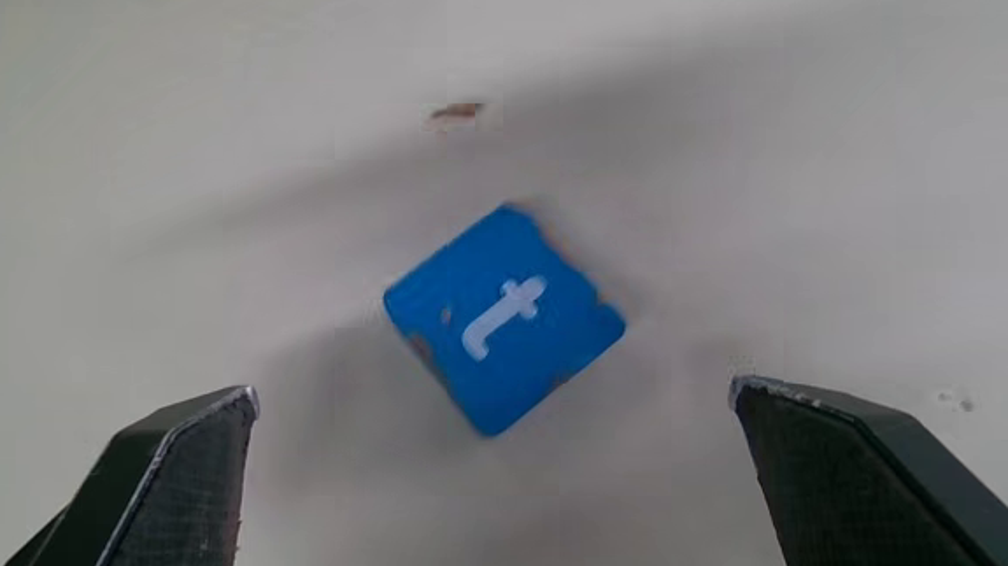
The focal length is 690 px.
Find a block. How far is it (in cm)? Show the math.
Location: (502, 337)
Edge pixels: (448, 244), (558, 385)
Size in pixels = √((558 - 448)² + (385 - 244)²) = 179 px
True size ≈ 3.0 cm
Depth = focal length × true size / size in pixels = 690 × 3.0 / 179 = 11.6 cm
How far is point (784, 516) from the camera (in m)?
0.088
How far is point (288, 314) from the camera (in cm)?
12.6
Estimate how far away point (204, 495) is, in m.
0.080
